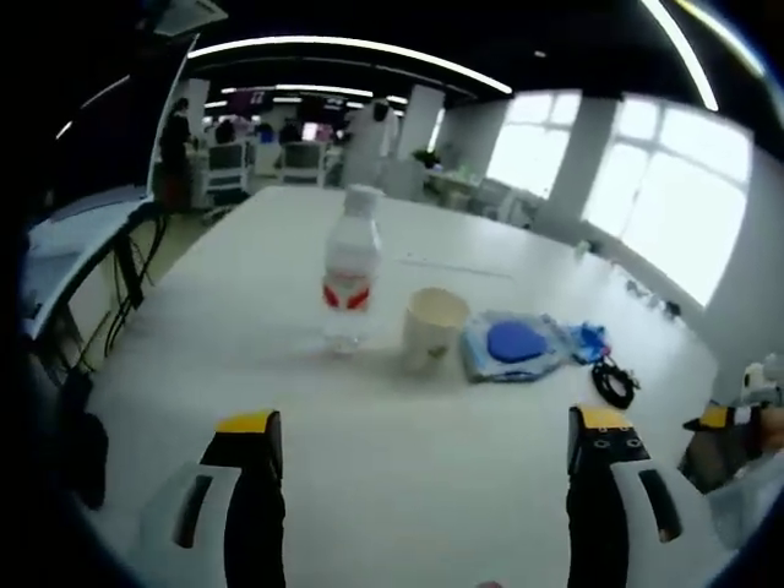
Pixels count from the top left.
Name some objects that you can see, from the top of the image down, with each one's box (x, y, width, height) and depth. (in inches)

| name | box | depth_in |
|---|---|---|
| office chair | [202, 140, 49, 82] | 71.7 |
| office chair | [279, 141, 47, 46] | 81.7 |
| green potted plant | [412, 148, 29, 21] | 125.0 |
| clear plastic bottle | [322, 185, 61, 169] | 8.6 |
| paper cup | [403, 288, 66, 83] | 9.9 |
| blue wet wipes pack | [461, 311, 111, 71] | 13.6 |
| black cable coil | [592, 358, 47, 51] | 14.8 |

